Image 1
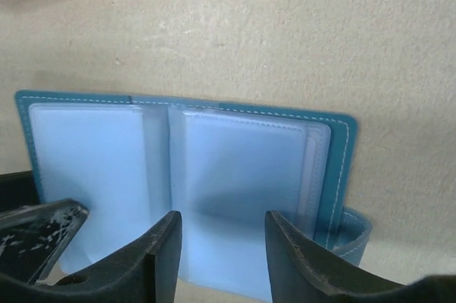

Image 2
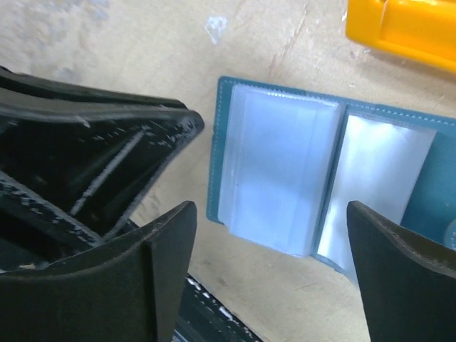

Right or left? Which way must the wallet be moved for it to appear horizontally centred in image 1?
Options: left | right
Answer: right
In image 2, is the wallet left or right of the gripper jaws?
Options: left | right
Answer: right
